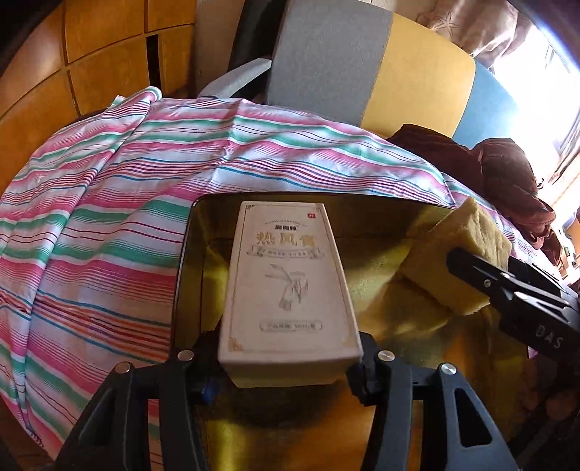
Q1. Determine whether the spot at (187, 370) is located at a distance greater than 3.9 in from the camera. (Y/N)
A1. N

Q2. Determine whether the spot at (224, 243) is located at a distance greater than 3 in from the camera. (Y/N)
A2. Y

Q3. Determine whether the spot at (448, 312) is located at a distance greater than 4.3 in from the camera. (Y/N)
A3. Y

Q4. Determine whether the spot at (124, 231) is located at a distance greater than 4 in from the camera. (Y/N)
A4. Y

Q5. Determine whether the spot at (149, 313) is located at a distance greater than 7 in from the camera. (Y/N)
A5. N

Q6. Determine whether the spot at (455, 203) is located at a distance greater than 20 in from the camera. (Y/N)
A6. N

